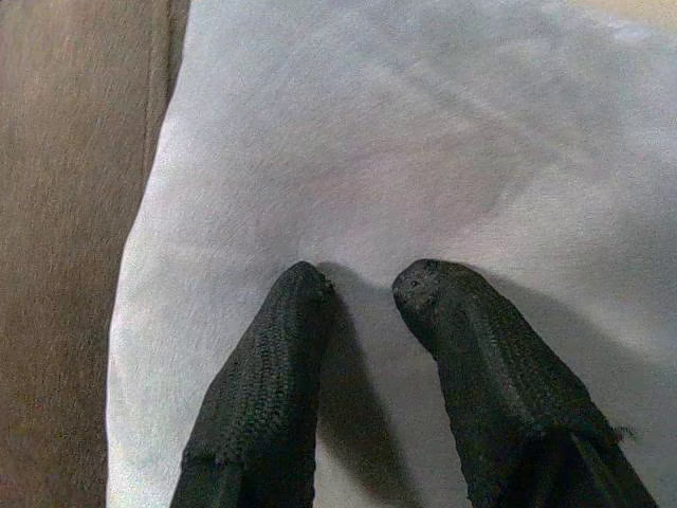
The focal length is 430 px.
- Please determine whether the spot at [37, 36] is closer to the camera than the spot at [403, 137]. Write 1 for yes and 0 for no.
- 0
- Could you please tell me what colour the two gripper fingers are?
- The two gripper fingers are black.
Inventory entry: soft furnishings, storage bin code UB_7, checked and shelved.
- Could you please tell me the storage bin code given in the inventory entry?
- The storage bin code is UB_7.
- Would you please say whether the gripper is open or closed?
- The gripper is open, with a gap between its two fingertips.
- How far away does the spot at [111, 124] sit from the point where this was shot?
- ~6.6 in
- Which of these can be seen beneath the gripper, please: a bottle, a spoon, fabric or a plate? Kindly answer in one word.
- Fabric
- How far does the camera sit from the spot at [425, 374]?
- ~3.8 in
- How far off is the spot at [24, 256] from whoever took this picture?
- ~6.0 in
